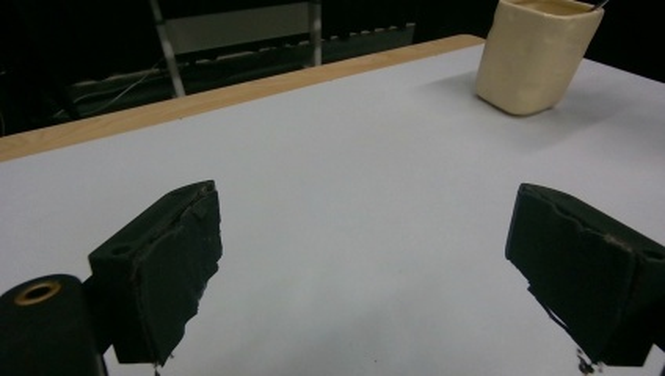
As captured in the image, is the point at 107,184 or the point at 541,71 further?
the point at 541,71

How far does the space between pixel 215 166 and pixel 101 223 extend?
101 mm

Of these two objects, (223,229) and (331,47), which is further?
(331,47)

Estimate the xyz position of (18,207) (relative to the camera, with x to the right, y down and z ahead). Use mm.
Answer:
(-251, 15, 269)

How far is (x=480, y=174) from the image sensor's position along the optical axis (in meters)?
0.316

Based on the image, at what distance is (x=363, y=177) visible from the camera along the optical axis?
0.308 meters

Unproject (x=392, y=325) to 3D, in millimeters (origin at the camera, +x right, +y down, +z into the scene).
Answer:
(36, 82, 204)

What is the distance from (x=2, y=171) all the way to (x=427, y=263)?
0.374 metres

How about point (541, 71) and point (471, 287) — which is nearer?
point (471, 287)

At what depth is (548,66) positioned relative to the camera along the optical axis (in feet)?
1.157

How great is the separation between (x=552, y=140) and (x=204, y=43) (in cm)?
162.3

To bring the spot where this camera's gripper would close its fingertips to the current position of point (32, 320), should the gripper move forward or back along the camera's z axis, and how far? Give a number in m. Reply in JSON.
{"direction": "back", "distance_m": 0.062}

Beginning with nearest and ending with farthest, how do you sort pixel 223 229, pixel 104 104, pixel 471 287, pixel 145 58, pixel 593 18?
pixel 471 287 → pixel 223 229 → pixel 593 18 → pixel 104 104 → pixel 145 58

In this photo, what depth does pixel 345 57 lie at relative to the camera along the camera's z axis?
2.234 m

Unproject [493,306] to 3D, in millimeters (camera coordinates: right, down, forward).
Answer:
(102, 75, 215)

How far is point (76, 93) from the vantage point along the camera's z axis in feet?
5.723

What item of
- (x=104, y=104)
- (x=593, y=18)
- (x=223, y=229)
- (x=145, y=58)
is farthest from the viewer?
(x=145, y=58)

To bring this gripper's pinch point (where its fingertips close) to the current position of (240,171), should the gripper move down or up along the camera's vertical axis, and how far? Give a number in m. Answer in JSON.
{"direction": "up", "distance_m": 0.023}

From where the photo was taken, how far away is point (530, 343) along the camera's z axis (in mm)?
197

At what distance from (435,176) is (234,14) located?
1.601 metres

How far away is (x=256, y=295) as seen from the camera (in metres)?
0.217

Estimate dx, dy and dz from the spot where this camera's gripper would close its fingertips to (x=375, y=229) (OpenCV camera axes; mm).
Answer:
(23, 24, 148)

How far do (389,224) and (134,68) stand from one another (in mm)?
2102

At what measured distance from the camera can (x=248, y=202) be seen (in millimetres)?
280

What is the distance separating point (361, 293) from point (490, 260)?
0.098 meters

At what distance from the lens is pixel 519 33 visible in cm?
35.3

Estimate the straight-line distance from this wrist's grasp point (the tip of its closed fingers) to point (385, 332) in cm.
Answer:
11.8
